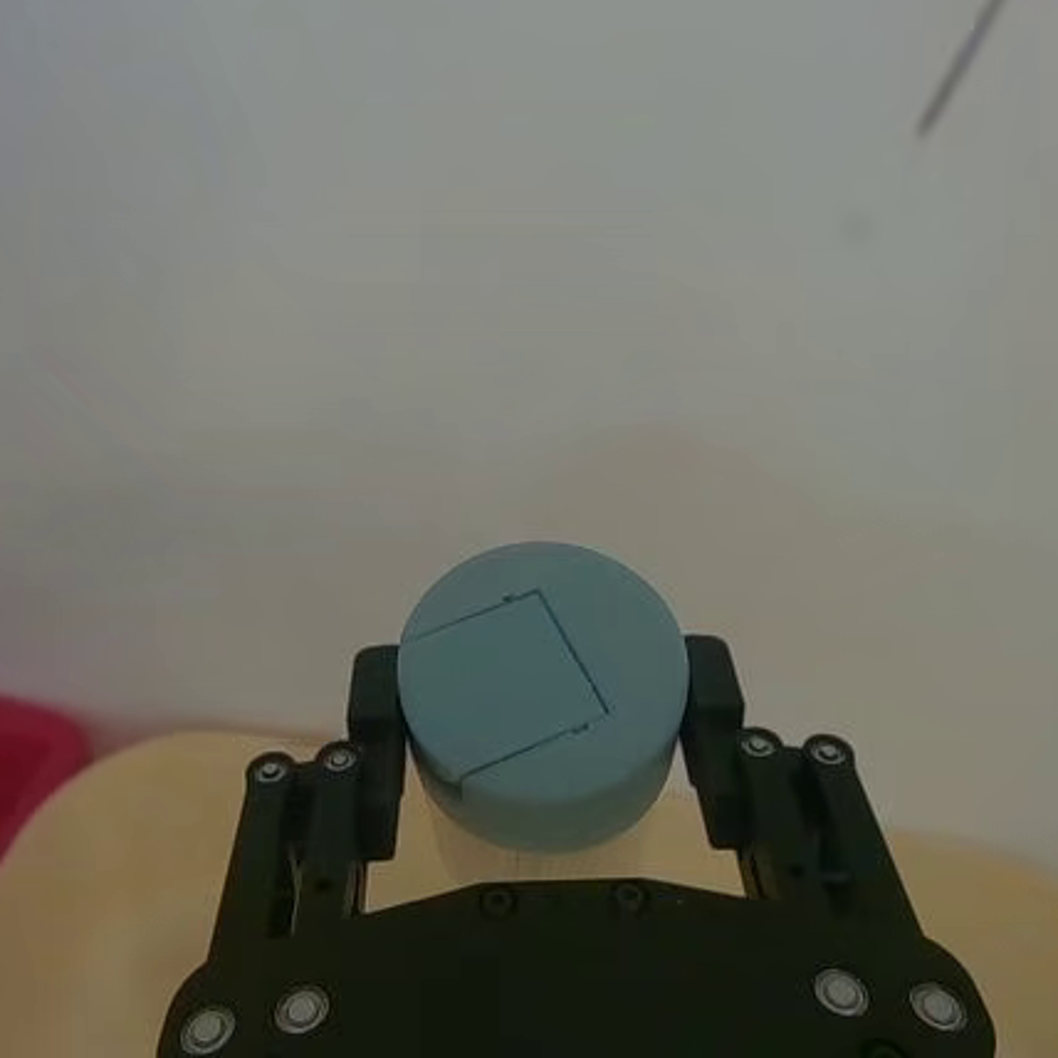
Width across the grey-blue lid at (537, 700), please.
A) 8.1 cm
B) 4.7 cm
B
